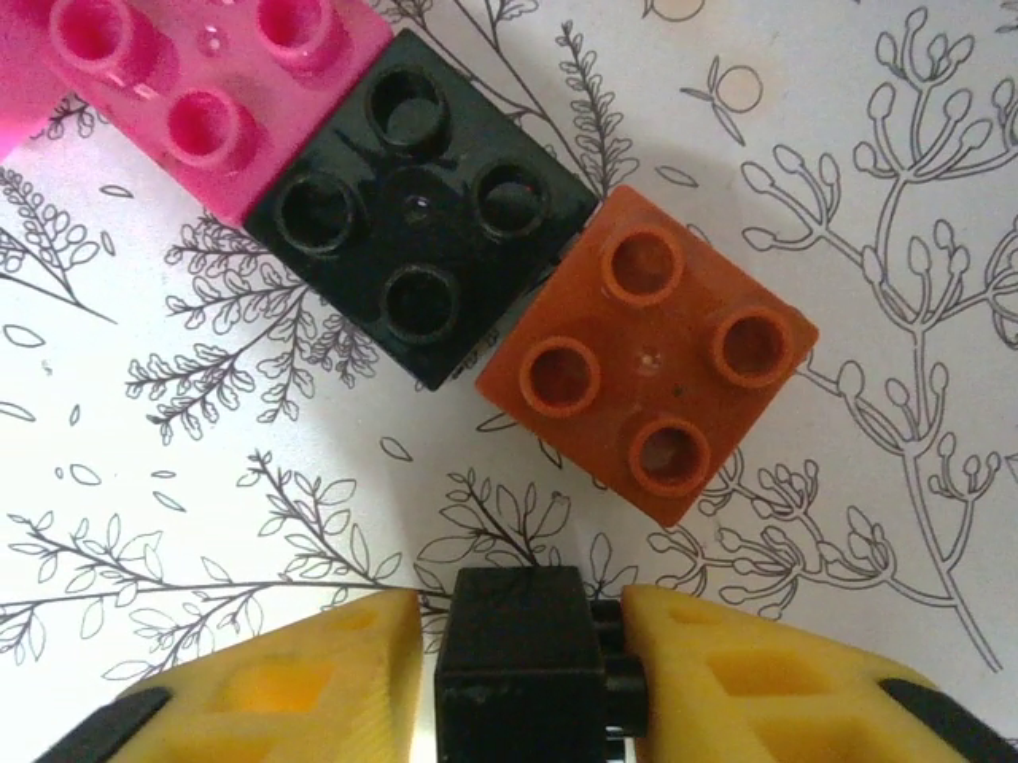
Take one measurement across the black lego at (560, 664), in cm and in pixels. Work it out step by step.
Actual size ≈ 2.5 cm
Opposite edges: (436, 664), (640, 664)
Apparent size = 640 − 436 = 204 px
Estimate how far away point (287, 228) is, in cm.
7.4
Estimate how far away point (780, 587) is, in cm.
9.8
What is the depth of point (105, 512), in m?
0.099
